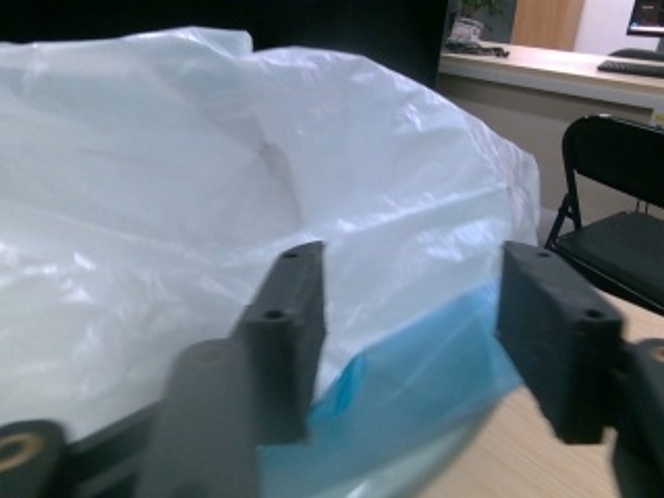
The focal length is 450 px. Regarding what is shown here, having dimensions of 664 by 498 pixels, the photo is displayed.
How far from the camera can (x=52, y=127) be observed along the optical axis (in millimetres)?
159

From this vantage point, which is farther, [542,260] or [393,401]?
[393,401]

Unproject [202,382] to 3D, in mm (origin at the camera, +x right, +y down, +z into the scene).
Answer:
(-17, 18, 63)

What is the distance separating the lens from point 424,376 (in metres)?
0.123

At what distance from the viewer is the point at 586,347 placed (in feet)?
0.223

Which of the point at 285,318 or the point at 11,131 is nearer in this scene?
the point at 285,318

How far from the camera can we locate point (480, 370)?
4.74 inches

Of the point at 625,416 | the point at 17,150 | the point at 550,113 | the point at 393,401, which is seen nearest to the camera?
the point at 625,416

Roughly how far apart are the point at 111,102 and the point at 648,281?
44.35 inches

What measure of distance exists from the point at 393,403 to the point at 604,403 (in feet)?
0.203

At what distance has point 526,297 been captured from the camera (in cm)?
8.5

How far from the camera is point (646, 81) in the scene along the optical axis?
129.4 cm

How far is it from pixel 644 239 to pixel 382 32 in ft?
2.859

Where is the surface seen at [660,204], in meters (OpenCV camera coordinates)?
(0.690, -0.094, 0.882)

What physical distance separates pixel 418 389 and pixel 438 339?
0.015 meters

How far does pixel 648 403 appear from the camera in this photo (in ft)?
0.185

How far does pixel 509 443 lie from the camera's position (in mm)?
381

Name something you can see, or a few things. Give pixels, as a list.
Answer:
- bag (144,187)
